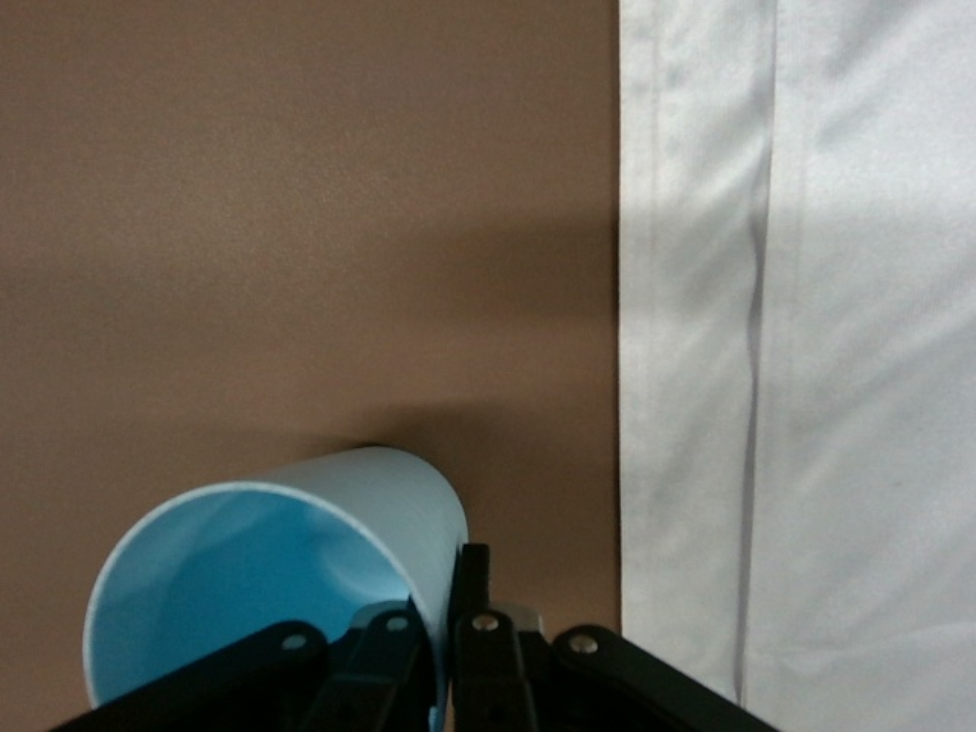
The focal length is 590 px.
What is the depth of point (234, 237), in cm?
17.8
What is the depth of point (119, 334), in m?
0.184
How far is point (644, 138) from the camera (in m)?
0.172
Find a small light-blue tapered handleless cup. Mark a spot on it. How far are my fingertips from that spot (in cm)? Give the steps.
Where the fingertips would meet: at (455, 596), depth ~ 16.4 cm
Small light-blue tapered handleless cup: at (316, 540), depth ~ 19.5 cm
Forward = object depth - fingertip depth = 19.5 - 16.4 = 3.1 cm
Right of the fingertips ~ -4.8 cm
Down from the fingertips ~ -0.7 cm
Total distance = sqrt(forward**2 + right**2 + down**2) = sqrt(3.1**2 + (-4.8)**2 + (-0.7)**2) = 5.8 cm
